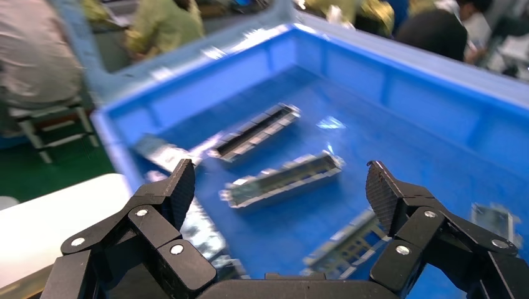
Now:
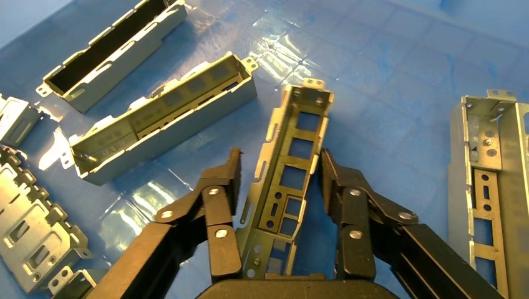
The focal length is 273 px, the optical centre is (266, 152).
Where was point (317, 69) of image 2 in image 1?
hidden
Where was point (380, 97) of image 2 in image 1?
hidden
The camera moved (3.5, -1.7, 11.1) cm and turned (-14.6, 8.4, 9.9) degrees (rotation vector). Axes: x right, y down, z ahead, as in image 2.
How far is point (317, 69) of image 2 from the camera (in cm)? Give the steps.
Match in image 1: hidden, so can't triangulate
Estimated depth: about 22.7 cm
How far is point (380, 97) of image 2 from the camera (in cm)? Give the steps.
Match in image 1: hidden, so can't triangulate
Estimated depth: about 20.9 cm
